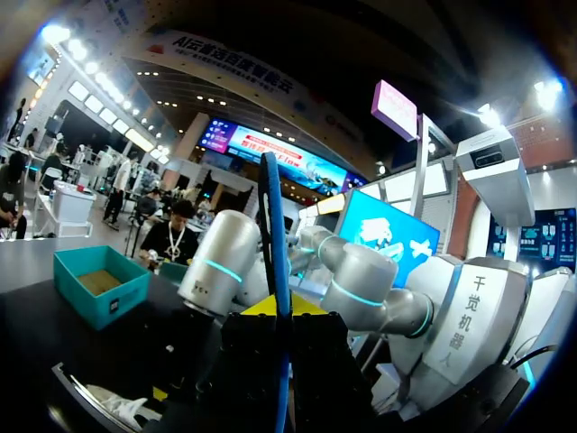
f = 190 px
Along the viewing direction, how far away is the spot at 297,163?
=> 6.40 m
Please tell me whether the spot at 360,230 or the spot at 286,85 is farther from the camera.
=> the spot at 286,85
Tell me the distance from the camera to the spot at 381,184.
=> 3.70 m
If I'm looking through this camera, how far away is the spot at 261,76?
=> 4.26 m
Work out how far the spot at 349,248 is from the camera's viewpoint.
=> 0.37 m
